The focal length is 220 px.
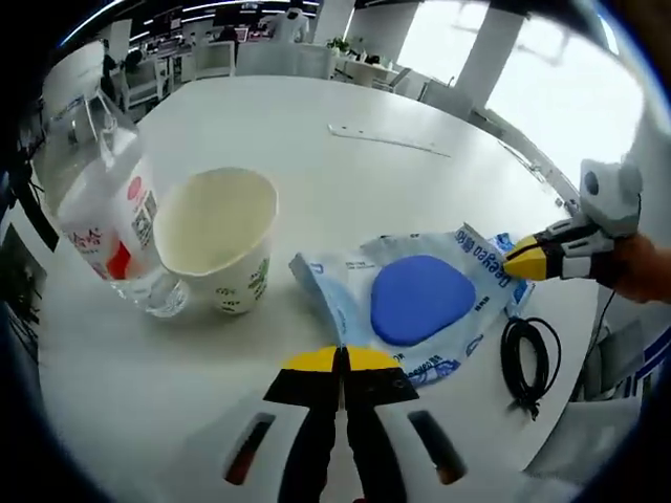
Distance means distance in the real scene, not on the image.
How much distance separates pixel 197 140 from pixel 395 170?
0.321 metres

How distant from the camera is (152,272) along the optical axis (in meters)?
0.085

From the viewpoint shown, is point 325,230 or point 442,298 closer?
point 442,298

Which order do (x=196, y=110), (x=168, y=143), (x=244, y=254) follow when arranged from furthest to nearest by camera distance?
1. (x=196, y=110)
2. (x=168, y=143)
3. (x=244, y=254)

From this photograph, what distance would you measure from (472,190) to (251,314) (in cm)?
42.7

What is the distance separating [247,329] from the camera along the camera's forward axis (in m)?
0.139

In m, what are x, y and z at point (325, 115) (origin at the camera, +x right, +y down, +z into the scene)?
(-0.035, -0.285, 0.406)

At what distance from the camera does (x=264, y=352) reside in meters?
0.133

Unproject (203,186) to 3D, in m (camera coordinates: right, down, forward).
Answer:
(-0.081, -0.038, 0.108)

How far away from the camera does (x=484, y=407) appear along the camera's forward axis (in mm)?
133

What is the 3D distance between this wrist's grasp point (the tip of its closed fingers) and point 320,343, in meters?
0.030

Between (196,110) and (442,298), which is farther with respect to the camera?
(196,110)

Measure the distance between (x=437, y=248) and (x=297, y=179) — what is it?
177 millimetres

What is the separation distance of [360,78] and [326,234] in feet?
13.406

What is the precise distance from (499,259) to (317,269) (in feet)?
0.616

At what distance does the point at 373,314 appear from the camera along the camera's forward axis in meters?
0.159

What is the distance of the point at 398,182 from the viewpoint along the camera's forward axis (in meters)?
0.300

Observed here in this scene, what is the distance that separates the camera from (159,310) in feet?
0.371

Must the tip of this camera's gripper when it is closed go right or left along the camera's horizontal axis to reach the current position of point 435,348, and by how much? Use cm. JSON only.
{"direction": "right", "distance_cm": 7.7}

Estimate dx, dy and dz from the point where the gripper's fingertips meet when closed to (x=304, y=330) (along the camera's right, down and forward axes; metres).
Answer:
(-0.024, 0.007, 0.026)

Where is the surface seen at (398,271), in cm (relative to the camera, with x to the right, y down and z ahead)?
(4.9, 1.8, 18.5)

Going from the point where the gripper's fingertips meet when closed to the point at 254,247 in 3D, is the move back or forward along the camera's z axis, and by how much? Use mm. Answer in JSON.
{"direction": "back", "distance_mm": 35}

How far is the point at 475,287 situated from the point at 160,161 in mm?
432

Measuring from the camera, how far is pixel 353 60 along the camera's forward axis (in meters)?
2.269

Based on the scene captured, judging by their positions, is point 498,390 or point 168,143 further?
point 168,143

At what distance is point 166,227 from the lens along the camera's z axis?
3.33 inches

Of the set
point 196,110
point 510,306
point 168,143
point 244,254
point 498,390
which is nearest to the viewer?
point 244,254
